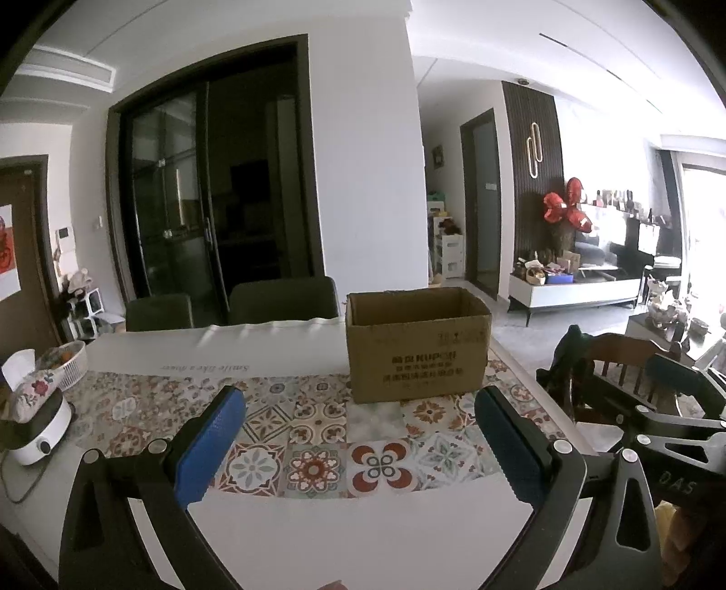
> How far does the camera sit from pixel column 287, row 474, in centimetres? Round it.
32 centimetres.
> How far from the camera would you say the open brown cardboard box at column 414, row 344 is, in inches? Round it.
16 inches.
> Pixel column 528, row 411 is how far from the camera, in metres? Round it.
0.38 metres.
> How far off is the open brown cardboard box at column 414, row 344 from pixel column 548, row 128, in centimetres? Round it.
290 centimetres.
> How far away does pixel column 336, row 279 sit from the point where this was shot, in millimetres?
1571 millimetres.
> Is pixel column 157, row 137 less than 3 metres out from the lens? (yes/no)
Yes.
